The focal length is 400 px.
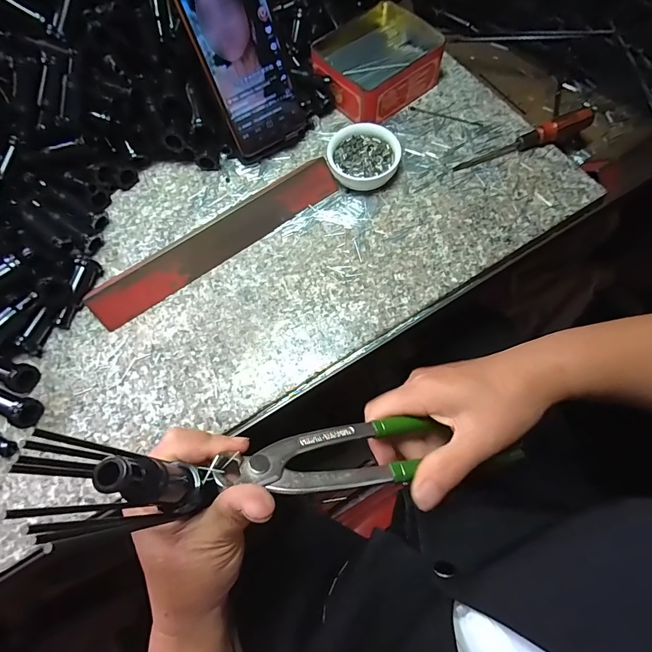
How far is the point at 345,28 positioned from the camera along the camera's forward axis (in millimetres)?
452

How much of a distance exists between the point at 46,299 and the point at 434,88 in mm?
468

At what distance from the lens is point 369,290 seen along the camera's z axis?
37.1 cm

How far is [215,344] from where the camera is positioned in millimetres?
357

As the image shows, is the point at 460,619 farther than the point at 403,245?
No

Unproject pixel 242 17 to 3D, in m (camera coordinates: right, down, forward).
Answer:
(-0.072, -0.268, 0.347)

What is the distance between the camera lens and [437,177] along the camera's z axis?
0.420 metres

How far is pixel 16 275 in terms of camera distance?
351mm

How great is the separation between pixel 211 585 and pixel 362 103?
43.7cm

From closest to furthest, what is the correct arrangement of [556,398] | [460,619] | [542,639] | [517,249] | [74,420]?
[542,639] → [460,619] → [556,398] → [74,420] → [517,249]

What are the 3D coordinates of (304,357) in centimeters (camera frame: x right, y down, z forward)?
(-1.9, 2.8, 34.9)

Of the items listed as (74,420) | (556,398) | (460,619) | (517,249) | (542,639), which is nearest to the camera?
(542,639)

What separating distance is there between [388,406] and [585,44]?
0.503 m

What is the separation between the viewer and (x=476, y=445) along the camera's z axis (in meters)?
0.236

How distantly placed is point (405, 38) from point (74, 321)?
48.4cm

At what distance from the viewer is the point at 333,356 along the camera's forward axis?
0.348 meters

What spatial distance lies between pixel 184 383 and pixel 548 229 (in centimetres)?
37.3

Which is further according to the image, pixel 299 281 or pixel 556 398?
pixel 299 281

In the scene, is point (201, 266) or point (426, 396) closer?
point (426, 396)

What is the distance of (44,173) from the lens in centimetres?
39.9

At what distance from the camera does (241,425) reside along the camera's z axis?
0.330 meters

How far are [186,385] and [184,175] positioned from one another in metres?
0.235

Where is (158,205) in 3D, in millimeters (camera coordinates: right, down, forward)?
(-176, -127, 419)
